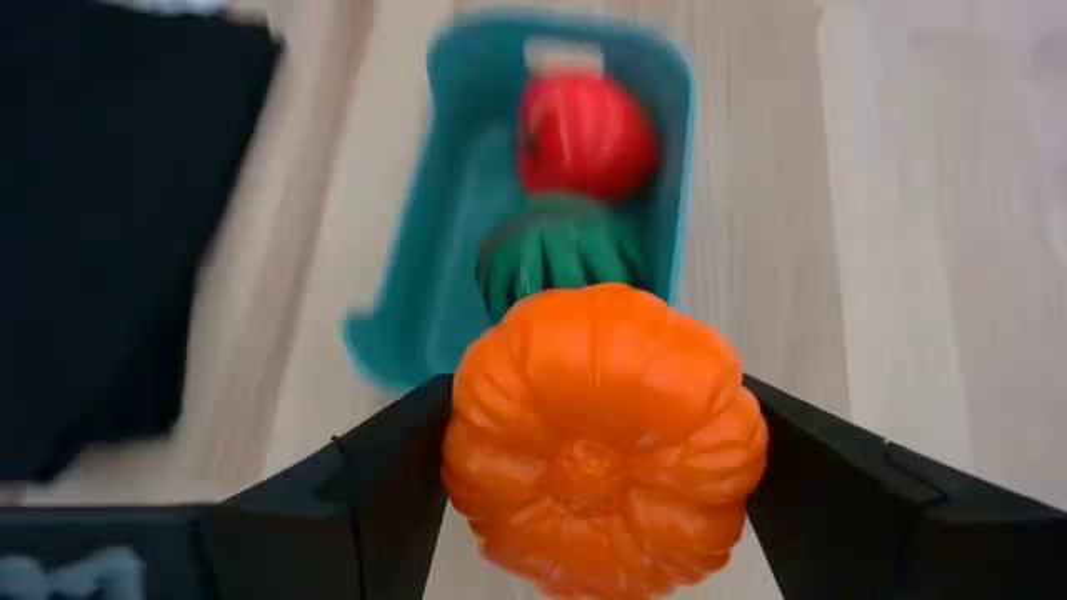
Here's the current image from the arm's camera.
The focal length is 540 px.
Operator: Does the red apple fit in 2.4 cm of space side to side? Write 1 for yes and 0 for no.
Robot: 0
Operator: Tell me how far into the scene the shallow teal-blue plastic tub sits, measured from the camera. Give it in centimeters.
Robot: Around 21.4 cm
